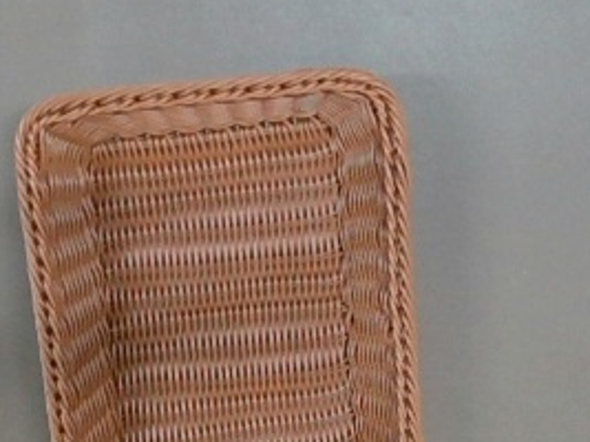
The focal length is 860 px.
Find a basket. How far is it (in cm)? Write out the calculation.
Position in the image: (217, 222)
Edges: (43, 349), (413, 313)
Apparent size = sqrt((413 - 43)^2 + (349 - 313)^2) = 372 px
Real size: about 24.1 cm
Depth = focal length * real size / apparent size = 860 * 24.1 / 372 = 55.7 cm
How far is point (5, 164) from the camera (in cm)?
58.8
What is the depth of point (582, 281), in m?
0.611
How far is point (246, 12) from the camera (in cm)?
57.7
